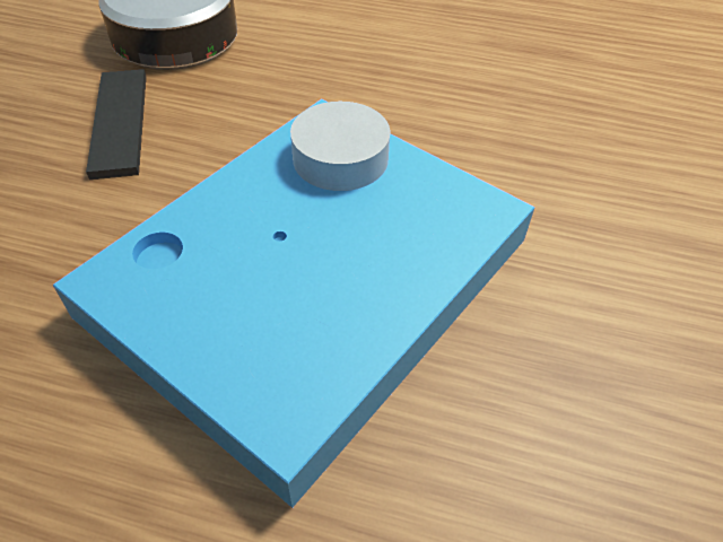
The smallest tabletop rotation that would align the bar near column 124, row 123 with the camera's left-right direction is 80°.
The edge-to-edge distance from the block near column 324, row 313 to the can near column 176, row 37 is 10.3 centimeters.
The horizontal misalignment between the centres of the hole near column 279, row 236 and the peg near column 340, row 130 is 6.1 centimeters.
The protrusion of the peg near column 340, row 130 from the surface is 1.7 centimeters.
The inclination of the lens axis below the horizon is 50°.
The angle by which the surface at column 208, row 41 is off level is 90°.
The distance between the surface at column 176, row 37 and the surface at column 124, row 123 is 6.9 centimeters.
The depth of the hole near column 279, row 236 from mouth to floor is 0.4 centimeters.
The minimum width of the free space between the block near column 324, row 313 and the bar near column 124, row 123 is 5.3 centimeters.
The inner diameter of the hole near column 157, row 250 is 2.2 centimeters.
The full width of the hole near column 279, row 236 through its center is 0.6 centimeters.
